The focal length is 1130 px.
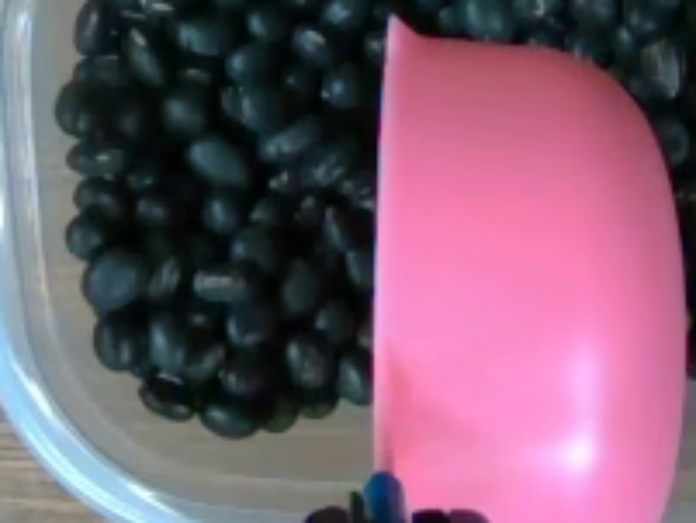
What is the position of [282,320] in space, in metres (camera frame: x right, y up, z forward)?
(-0.011, -0.010, 0.196)

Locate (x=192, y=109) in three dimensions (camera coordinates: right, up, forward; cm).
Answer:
(-2.6, 2.6, 18.9)

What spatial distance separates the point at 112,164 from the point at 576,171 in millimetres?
86

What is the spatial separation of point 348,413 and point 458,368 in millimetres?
82

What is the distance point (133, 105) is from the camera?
0.187 meters

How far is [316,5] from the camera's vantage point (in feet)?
0.622

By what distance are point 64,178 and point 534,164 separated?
0.087 meters

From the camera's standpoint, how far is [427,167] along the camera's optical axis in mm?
128

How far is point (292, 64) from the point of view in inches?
7.54

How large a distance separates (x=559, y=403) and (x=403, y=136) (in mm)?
35

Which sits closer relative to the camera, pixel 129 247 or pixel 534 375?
pixel 534 375

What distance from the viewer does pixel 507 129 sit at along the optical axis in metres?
0.132

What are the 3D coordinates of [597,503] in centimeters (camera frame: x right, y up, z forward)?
(2.7, -2.6, 12.3)

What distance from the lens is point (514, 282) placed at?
12.3 cm

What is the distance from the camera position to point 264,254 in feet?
0.633

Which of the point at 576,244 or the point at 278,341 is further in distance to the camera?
the point at 278,341

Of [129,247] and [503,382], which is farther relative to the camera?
[129,247]

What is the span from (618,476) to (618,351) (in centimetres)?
1.3

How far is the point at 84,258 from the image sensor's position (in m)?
0.187

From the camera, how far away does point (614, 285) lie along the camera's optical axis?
0.412 ft
